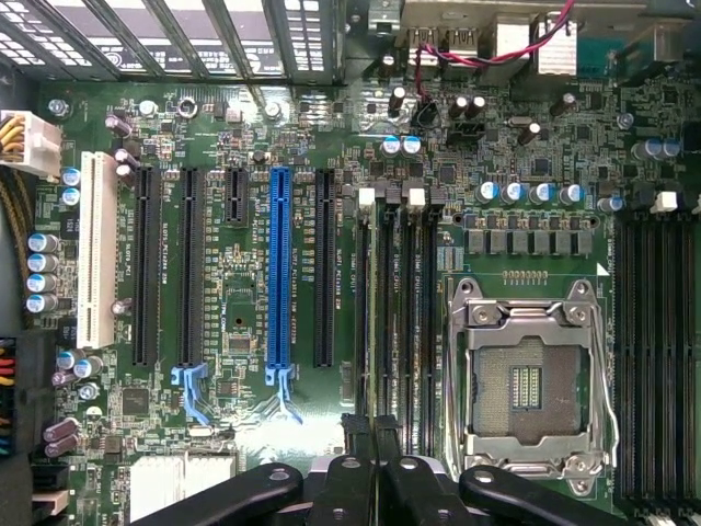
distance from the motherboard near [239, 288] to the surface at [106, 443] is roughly 94 millimeters
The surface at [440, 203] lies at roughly 186 millimeters from the camera.
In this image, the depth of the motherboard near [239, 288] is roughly 202 millimeters.
